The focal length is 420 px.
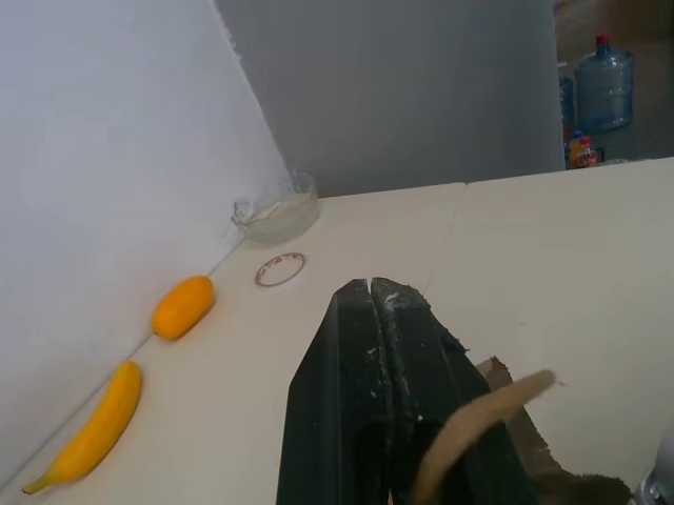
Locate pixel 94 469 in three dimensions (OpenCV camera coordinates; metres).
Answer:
(-0.269, 0.237, 0.453)

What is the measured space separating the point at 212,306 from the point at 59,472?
0.281 m

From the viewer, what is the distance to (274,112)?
34.36 inches

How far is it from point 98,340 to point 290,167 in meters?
0.532

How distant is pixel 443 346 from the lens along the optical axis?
70mm

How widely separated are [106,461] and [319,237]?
0.426 meters

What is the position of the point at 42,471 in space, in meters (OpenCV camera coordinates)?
(-0.343, 0.253, 0.478)

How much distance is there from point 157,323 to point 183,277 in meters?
0.119

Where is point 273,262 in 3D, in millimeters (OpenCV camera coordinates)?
(-112, 16, 701)

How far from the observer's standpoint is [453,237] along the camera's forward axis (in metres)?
0.570

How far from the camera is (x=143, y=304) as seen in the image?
0.644 metres

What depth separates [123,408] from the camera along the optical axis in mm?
497

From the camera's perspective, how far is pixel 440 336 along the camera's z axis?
0.236ft

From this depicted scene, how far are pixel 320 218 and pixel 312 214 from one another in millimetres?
18

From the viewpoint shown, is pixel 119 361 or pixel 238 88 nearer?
pixel 119 361

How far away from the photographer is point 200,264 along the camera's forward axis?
0.739 metres

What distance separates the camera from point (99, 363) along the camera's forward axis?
585 millimetres

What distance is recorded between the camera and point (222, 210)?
2.575 feet

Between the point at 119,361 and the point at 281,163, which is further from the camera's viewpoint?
the point at 281,163

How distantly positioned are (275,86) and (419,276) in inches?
20.71
